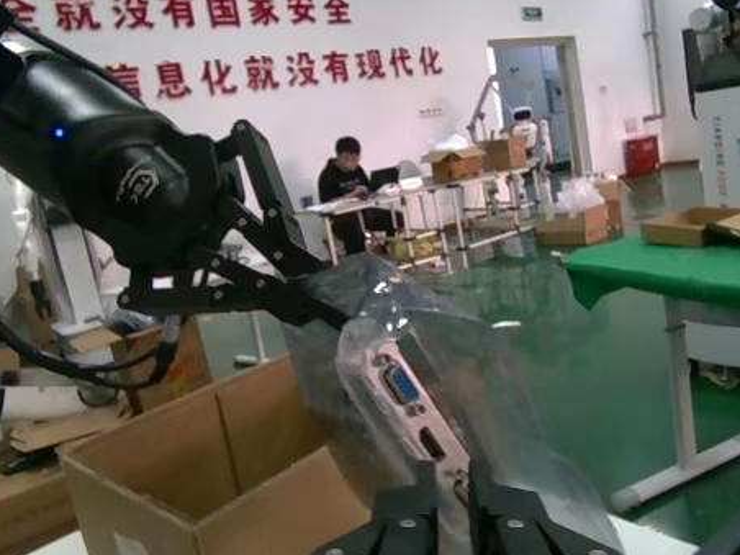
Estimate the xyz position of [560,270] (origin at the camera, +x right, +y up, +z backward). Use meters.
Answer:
(1.309, 0.046, -4.341)

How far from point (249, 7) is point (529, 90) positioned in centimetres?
300.4

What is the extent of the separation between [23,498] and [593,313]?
2718mm

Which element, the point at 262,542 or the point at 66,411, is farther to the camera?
the point at 66,411

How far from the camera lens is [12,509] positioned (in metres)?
1.613

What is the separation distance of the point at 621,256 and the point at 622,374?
3.882ft

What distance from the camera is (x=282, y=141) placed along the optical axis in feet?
17.340

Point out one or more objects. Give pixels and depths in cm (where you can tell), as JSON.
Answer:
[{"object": "open box", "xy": [207, 491], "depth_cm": 68.8}, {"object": "graphics card", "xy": [406, 401]}]

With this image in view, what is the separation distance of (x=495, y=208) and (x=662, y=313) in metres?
2.754

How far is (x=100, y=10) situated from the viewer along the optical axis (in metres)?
4.568

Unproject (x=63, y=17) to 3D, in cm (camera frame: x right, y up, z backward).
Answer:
(-212.2, 180.3, -445.0)

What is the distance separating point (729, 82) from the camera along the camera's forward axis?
2169 millimetres

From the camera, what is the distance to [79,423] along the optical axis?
6.340 ft

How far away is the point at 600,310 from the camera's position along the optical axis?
342.7 cm

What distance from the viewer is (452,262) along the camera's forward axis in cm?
527.9

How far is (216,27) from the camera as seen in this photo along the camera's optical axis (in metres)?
4.976

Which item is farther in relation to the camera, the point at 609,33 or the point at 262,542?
the point at 609,33
